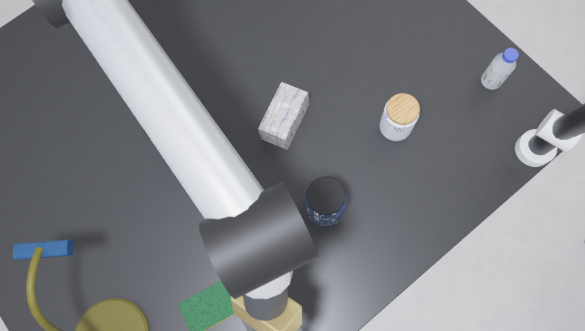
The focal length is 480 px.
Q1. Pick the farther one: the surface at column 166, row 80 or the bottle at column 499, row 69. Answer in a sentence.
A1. Depth comparison of the surface at column 166, row 80 and the bottle at column 499, row 69: the farther is the bottle at column 499, row 69.

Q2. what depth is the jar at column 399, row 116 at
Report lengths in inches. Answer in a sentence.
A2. The jar at column 399, row 116 has a depth from the camera of 40.1 inches.

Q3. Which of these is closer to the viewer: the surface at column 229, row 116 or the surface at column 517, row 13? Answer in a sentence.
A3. Checking the surface at column 229, row 116 against the surface at column 517, row 13, the one with less depth is the surface at column 229, row 116.

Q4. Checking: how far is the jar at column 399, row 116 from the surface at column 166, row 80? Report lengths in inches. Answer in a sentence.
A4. The distance separating the jar at column 399, row 116 and the surface at column 166, row 80 is roughly 22.9 inches.

